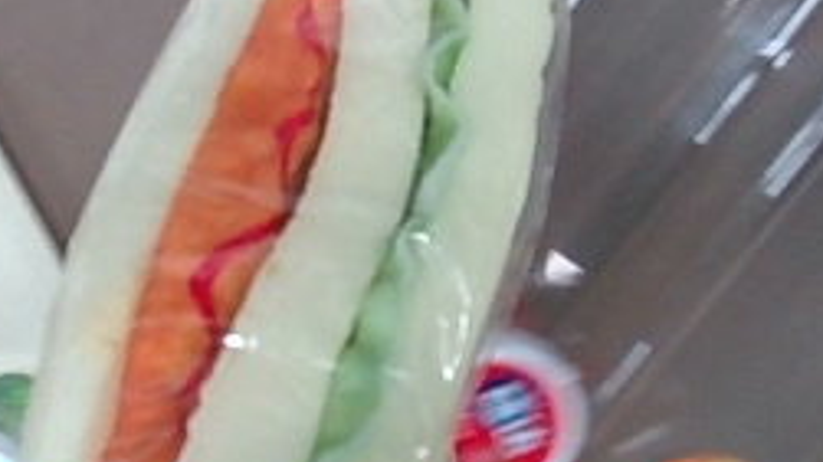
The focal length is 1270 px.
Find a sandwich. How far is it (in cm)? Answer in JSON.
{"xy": [283, 263], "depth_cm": 14.0}
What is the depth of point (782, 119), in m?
0.546
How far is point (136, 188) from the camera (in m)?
0.151
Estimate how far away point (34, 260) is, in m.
0.562
